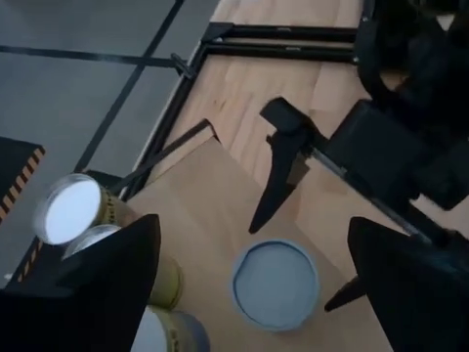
(1) Give me the depth of the can at (79, 205).
A. 27.5cm
B. 88.4cm
C. 49.3cm
Solution: A
(2) How much do the fingers need to go left or right to get in line with the can at (79, 205)?
A. 14.4cm to the left
B. 14.4cm to the right
Solution: A
